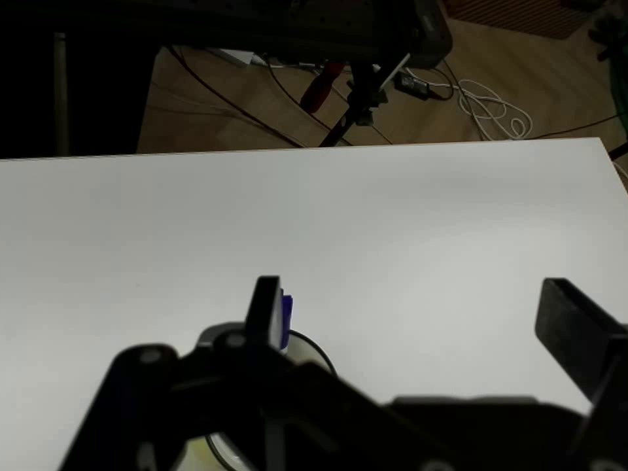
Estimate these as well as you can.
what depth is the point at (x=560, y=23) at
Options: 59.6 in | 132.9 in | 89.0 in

89.0 in

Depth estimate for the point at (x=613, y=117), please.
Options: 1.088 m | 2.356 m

2.356 m

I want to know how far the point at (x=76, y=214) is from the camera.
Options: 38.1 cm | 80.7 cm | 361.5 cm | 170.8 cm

38.1 cm

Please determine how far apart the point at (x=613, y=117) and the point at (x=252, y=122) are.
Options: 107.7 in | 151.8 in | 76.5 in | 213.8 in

76.5 in

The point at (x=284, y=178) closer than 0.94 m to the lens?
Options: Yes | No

Yes

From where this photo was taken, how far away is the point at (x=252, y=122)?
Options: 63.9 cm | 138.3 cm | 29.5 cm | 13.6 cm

138.3 cm

